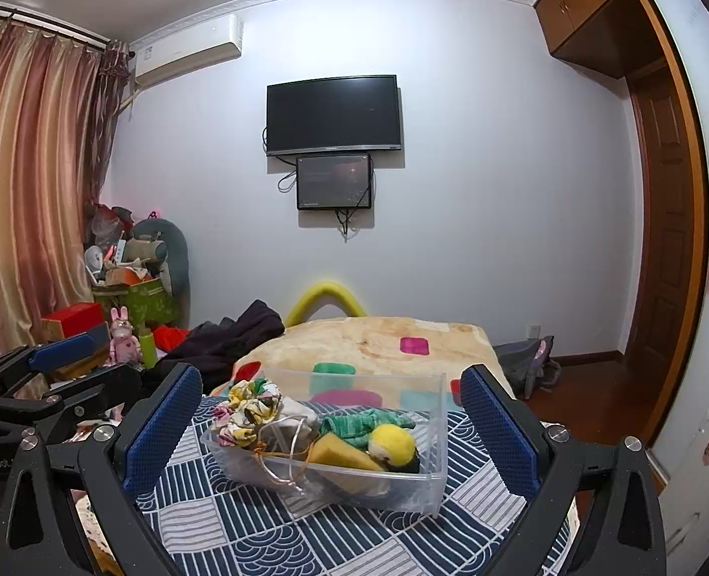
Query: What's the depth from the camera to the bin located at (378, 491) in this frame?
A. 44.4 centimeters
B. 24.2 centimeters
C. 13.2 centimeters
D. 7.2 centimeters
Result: B. 24.2 centimeters
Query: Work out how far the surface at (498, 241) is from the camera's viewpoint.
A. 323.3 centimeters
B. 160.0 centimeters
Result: B. 160.0 centimeters
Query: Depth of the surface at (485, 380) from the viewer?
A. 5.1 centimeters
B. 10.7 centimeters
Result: B. 10.7 centimeters
